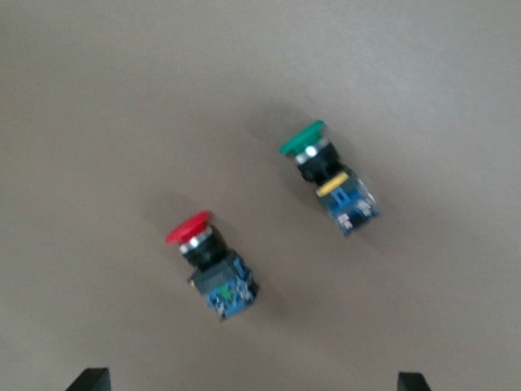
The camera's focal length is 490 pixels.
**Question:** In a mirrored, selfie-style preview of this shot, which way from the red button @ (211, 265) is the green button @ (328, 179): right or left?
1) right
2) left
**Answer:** 2

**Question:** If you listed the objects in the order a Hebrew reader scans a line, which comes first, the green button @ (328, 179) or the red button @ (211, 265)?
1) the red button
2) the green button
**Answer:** 2

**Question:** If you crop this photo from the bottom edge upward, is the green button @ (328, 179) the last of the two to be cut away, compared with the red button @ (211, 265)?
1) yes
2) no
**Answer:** 1

